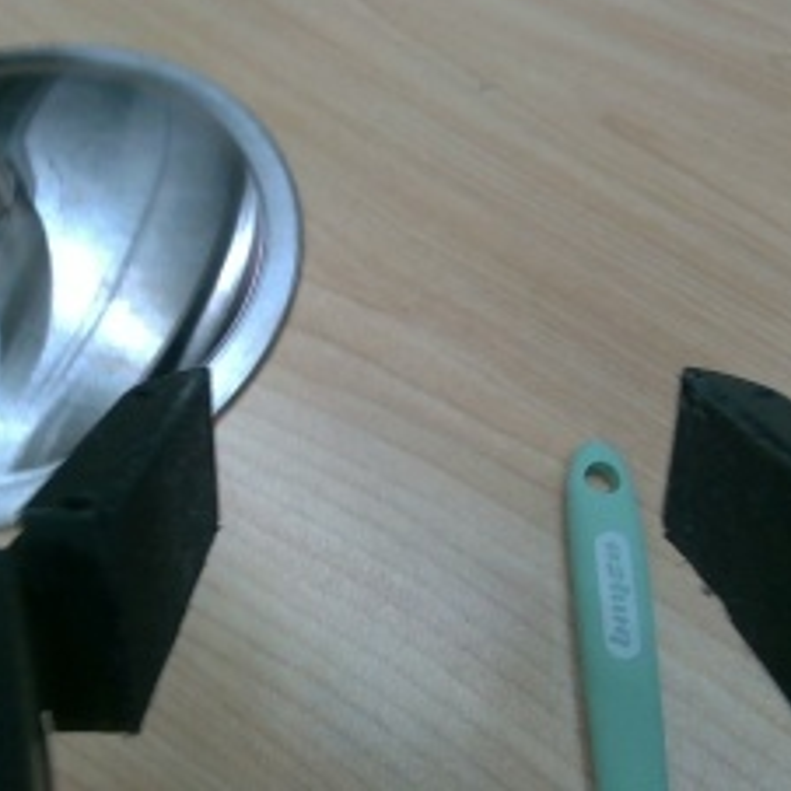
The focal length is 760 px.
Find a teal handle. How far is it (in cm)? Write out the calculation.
Pixel: (607, 530)
Edges: (579, 620), (652, 613)
Apparent size = sqrt((652 - 579)^2 + (620 - 613)^2) = 73 px
Real size ≈ 1.5 cm
Depth = focal length * real size / apparent size = 760 * 1.5 / 73 = 15.6 cm
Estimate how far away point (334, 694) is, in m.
0.144
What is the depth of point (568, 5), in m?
0.243
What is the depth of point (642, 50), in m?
0.234
